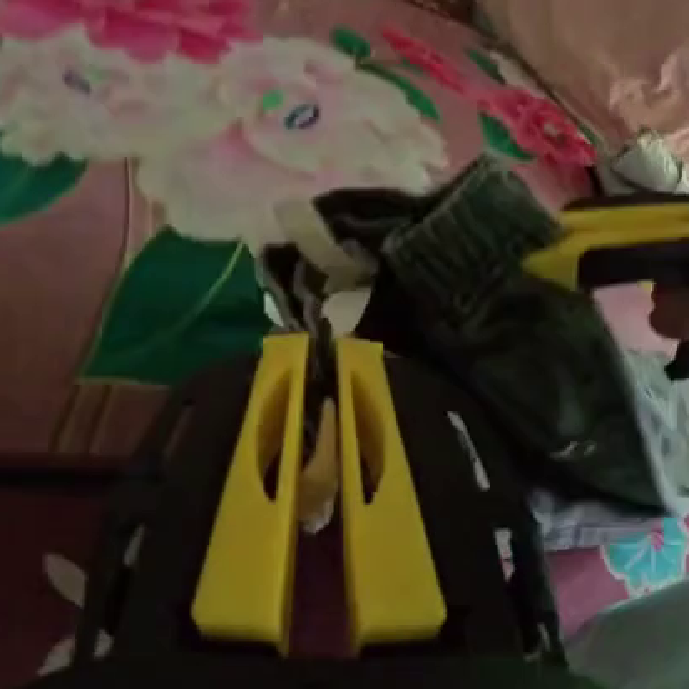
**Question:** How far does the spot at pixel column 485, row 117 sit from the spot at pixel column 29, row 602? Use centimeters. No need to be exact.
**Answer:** 142 centimeters

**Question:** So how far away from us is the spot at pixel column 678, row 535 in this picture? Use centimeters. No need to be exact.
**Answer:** 67 centimeters

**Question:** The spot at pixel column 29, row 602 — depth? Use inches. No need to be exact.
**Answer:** 12 inches

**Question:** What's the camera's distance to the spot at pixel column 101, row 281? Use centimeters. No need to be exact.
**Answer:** 50 centimeters

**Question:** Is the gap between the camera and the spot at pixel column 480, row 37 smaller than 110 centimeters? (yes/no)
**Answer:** no

